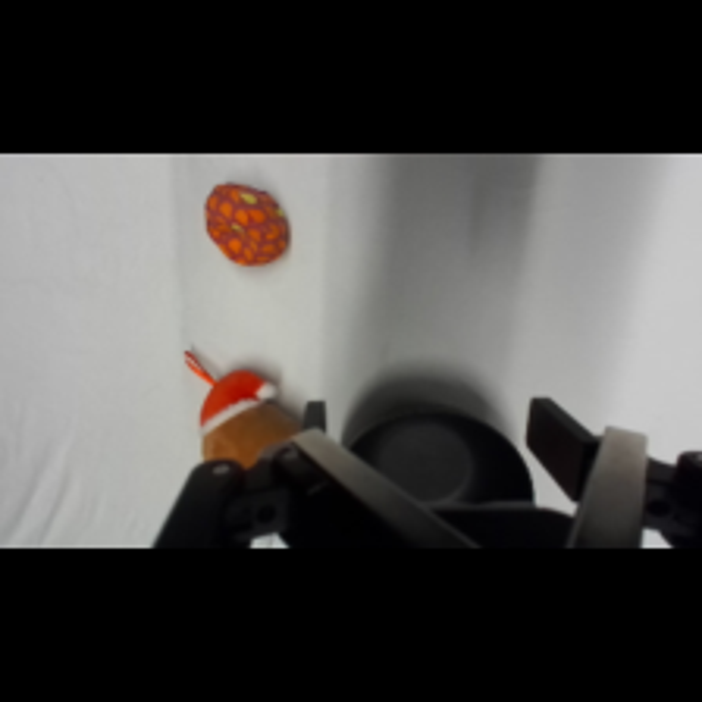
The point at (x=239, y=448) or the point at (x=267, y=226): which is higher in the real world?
the point at (x=239, y=448)
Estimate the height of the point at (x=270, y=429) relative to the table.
5.7 cm
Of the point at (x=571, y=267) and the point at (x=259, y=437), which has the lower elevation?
the point at (x=571, y=267)
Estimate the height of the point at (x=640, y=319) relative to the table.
0.0 cm
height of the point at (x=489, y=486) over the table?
1.8 cm
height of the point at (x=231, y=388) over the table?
3.7 cm
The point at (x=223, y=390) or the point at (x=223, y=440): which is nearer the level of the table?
the point at (x=223, y=390)
